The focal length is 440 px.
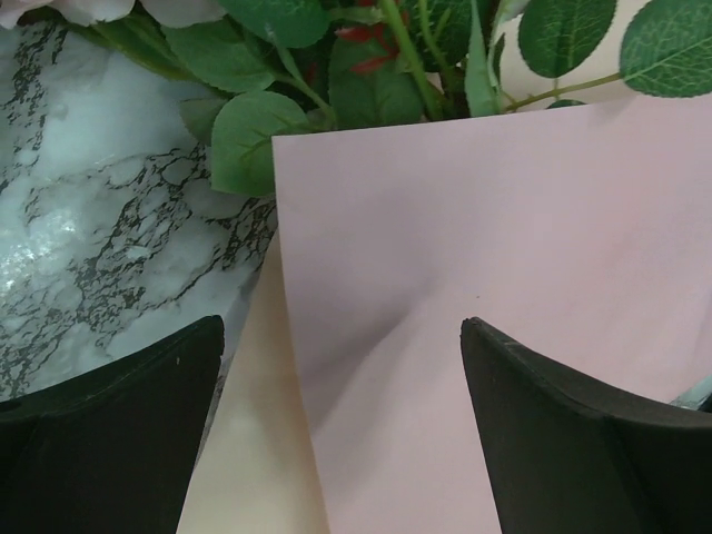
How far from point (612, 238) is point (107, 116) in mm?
223

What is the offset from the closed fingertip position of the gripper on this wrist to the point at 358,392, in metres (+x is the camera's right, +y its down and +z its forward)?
(0.006, 0.029, 0.023)

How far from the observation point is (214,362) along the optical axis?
0.141 meters

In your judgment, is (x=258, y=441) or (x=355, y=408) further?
(x=258, y=441)

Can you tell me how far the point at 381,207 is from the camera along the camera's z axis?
5.53 inches

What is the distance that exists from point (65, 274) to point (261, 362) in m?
0.087

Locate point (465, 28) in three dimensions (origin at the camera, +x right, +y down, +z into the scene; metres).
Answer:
(0.035, -0.079, 0.140)

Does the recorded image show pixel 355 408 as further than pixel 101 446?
Yes

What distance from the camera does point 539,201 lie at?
0.568ft

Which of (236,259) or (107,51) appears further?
(236,259)

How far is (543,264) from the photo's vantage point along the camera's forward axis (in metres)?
0.191

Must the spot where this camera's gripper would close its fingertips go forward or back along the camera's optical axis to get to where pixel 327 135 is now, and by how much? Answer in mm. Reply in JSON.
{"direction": "back", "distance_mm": 29}

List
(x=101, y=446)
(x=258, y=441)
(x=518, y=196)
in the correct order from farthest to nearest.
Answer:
(x=258, y=441)
(x=518, y=196)
(x=101, y=446)

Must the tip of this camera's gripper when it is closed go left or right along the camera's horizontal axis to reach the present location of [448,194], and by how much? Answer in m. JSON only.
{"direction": "right", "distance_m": 0.037}

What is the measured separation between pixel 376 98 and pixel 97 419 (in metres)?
0.130

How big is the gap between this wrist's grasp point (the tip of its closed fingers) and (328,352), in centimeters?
1.3

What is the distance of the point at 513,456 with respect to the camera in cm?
10.2

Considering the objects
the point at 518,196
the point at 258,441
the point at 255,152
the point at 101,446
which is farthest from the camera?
the point at 258,441

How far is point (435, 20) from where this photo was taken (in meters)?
0.139

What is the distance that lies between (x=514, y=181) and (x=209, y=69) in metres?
0.111

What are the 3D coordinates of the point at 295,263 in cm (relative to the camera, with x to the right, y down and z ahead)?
(-2.0, -0.3, 13.5)

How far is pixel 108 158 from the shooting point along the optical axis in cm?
15.8

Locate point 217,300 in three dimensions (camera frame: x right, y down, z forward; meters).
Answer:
(-0.061, 0.012, 0.187)

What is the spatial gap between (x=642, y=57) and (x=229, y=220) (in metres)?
0.160

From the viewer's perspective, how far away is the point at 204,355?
13.3 cm

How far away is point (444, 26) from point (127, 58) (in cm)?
11.0

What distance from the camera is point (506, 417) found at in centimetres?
10.6
